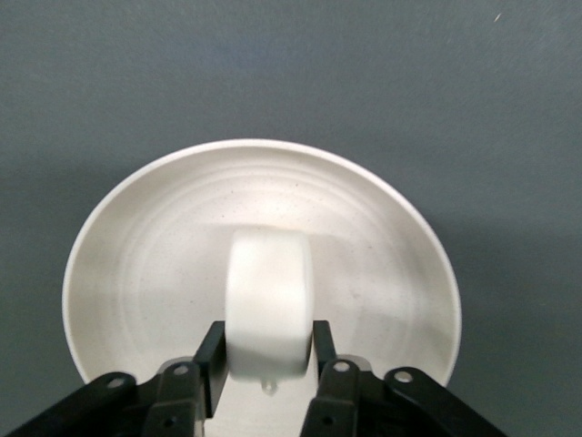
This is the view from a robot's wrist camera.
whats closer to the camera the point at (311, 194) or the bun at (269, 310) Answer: The bun at (269, 310)
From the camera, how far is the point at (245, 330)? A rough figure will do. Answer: Approximately 5 inches
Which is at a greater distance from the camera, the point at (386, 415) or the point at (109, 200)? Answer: The point at (109, 200)
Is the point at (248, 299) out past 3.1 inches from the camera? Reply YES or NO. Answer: YES
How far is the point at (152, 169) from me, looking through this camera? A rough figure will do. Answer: Approximately 6 inches
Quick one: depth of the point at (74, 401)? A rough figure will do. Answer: Approximately 4 inches
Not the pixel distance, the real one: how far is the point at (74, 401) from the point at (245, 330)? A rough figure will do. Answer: Approximately 2 inches
